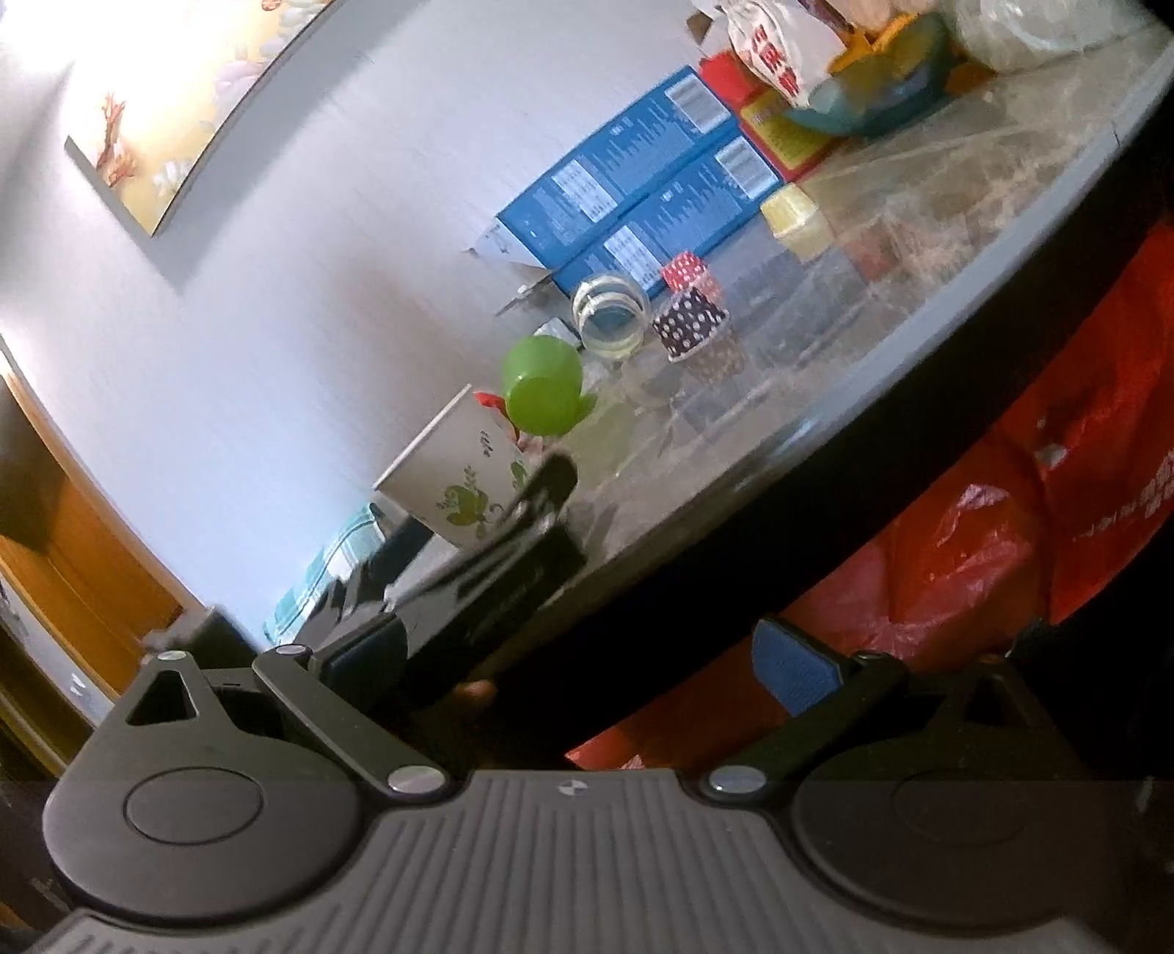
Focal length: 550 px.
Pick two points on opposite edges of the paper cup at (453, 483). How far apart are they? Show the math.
Physical span ~ 6.1 cm
Edge pixels: (419, 520), (510, 424)
Span in the image = sqrt((510 - 419)**2 + (520 - 424)**2) = 132 px
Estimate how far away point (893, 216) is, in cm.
22.5
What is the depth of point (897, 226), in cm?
21.3
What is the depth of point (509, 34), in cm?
66.7
